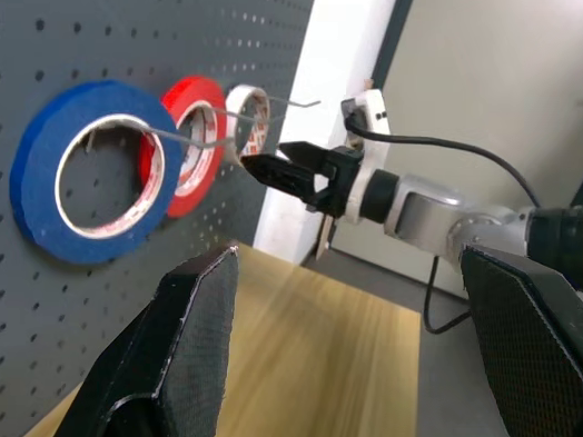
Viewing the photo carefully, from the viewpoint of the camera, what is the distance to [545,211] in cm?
36.0

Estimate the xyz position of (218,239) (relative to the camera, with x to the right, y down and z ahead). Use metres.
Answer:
(-0.099, 0.029, 0.605)

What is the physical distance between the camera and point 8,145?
0.755 ft

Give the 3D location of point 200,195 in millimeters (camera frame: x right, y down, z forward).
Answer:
(-85, -22, 417)

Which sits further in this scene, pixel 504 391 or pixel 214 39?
pixel 214 39

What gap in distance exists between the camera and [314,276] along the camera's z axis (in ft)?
2.097

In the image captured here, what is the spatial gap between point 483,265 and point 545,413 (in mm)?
35

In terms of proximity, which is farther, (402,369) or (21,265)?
(402,369)

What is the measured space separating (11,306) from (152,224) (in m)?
0.105

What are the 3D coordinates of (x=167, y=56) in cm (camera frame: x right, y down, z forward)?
(-9.4, -12.4, 33.8)

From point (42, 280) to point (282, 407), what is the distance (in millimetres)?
236

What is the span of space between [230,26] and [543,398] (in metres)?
0.419

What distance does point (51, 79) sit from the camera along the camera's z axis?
0.799ft

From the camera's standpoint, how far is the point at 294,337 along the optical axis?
503mm

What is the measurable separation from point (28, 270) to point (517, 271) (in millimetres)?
285

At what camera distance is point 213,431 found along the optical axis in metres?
0.081

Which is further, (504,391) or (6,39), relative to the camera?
(6,39)

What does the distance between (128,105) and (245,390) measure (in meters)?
0.280

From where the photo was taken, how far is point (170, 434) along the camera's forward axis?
0.062 meters

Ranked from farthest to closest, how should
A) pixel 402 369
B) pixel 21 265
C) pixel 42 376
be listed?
pixel 402 369, pixel 42 376, pixel 21 265

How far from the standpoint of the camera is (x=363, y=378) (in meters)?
0.467

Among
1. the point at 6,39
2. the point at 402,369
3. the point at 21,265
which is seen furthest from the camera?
the point at 402,369

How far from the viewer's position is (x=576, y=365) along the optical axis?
5.9 cm
